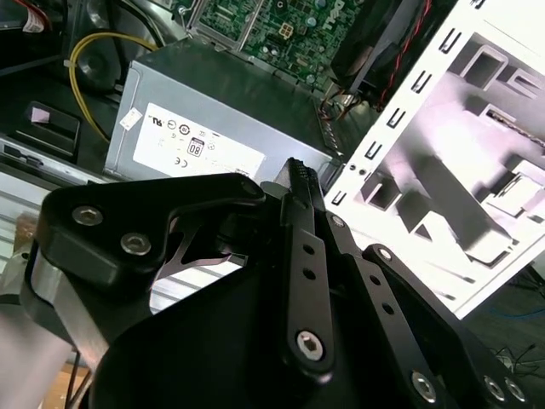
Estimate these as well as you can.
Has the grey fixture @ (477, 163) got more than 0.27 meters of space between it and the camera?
Yep
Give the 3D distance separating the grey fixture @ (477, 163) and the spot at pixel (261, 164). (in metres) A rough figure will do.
0.29
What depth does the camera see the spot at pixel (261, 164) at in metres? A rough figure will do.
0.22
